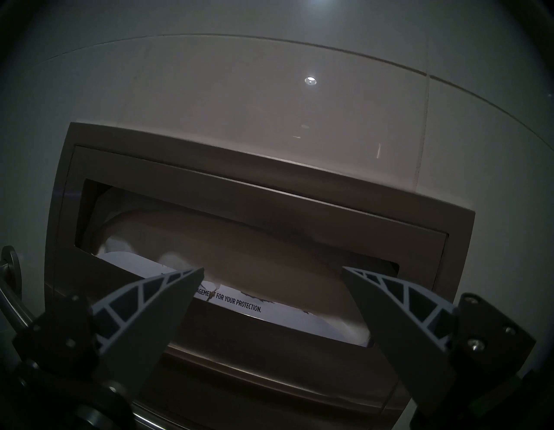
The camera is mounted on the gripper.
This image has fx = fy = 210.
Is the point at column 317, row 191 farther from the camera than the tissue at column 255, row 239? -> no
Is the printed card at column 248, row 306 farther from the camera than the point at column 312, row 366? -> yes
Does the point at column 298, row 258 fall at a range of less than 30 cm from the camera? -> yes
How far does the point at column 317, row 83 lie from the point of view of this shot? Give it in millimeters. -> 183 mm
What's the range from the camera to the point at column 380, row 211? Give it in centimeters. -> 16.6 cm
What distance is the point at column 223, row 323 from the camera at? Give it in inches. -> 7.1 in
